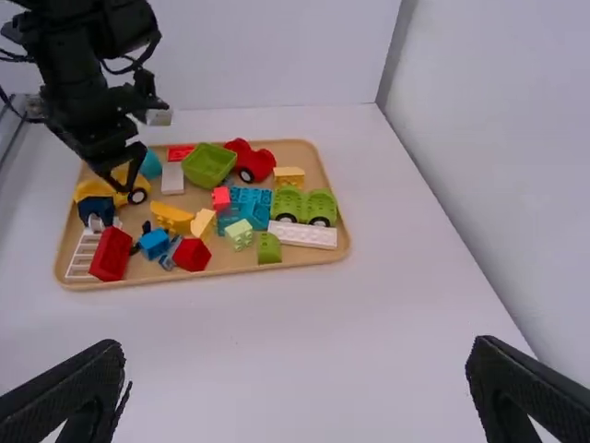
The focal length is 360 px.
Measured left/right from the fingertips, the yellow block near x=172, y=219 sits sixteen centimetres left.
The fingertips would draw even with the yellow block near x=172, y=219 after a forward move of thirty-five centimetres.
